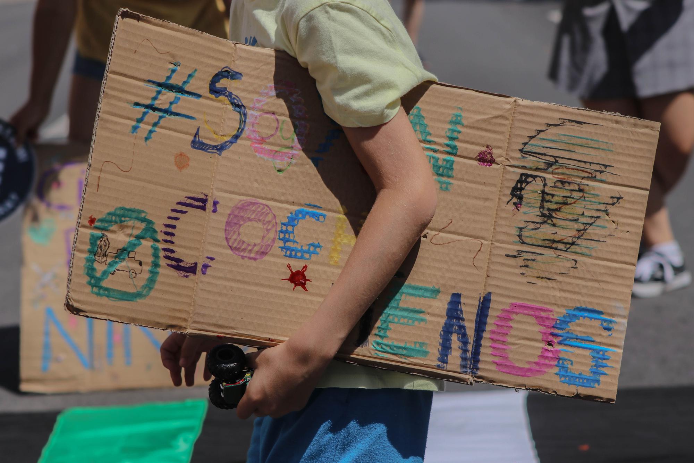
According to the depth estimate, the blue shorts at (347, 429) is 1.139 metres from the camera.
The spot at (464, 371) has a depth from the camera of 1.184 metres.
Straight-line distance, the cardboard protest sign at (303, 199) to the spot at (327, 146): 0.061 metres.
